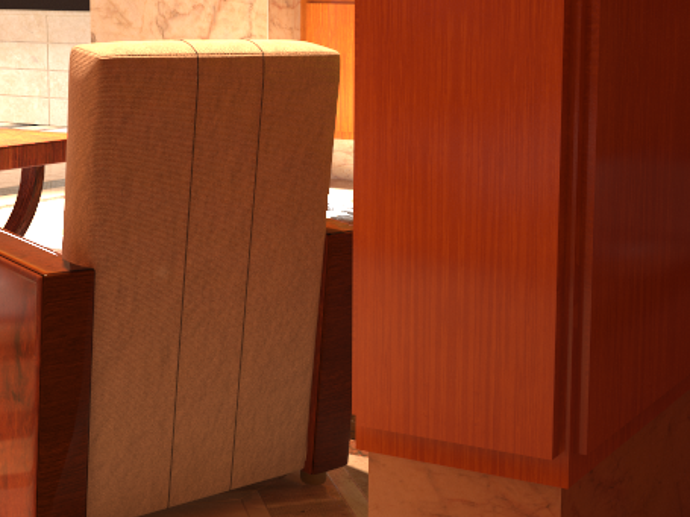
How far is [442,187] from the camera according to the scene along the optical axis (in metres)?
2.01

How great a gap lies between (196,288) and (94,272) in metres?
0.23

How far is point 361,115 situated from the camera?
81.5 inches

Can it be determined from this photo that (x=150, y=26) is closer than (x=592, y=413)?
No

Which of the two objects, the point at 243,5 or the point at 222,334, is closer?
the point at 222,334

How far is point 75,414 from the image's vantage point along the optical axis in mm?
2476

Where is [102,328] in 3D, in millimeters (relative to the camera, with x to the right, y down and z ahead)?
(-434, 123, 2475)

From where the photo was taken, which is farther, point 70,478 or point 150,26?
point 150,26

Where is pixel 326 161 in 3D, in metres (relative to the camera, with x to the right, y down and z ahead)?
(-0.04, -0.20, 2.70)

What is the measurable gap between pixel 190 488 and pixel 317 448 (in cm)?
30

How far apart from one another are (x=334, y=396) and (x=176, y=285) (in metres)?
0.50

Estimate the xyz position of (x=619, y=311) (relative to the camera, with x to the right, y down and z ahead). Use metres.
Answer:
(0.43, 0.08, 2.08)

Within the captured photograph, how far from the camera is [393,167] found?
6.74ft

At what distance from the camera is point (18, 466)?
8.22 feet

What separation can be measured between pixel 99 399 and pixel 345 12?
220 inches

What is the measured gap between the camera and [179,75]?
242 centimetres

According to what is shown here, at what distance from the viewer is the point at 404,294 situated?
81.9 inches

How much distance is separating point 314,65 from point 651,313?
0.84 metres

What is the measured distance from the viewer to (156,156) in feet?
8.01

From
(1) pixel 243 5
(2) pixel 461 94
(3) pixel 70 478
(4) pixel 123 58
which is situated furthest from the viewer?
(1) pixel 243 5

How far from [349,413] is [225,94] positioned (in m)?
0.80

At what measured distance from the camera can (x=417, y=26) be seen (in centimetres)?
199

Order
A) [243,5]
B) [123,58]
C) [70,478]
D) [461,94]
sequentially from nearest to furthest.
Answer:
[461,94] → [123,58] → [70,478] → [243,5]
